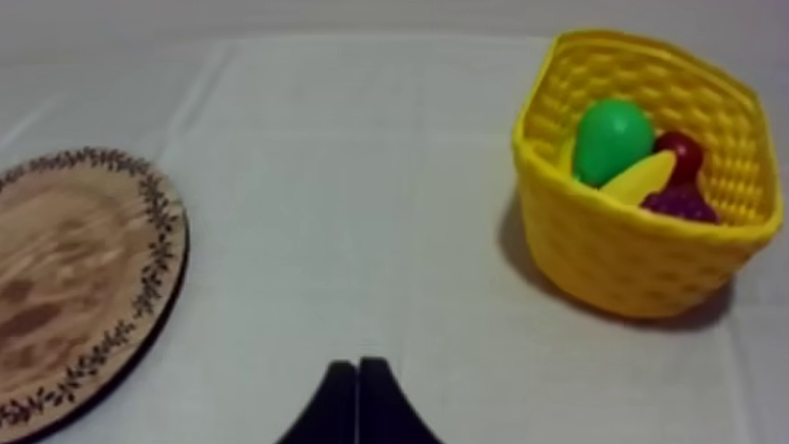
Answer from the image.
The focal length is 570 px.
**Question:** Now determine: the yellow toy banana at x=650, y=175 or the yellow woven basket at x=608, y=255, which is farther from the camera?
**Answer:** the yellow toy banana

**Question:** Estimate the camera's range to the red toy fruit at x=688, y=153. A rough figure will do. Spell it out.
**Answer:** forty centimetres

